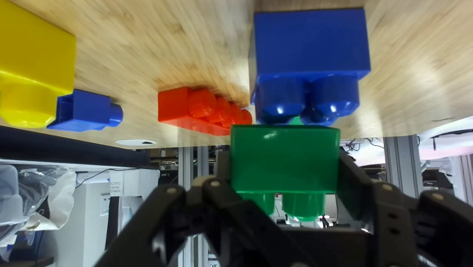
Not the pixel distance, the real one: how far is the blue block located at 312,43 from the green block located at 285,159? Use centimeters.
6.8 cm
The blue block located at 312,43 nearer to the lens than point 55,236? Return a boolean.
true
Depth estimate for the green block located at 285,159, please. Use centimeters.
15.1 cm
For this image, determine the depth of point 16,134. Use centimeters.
62.6 cm
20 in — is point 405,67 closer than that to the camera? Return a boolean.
true
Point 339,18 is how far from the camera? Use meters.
0.157 m
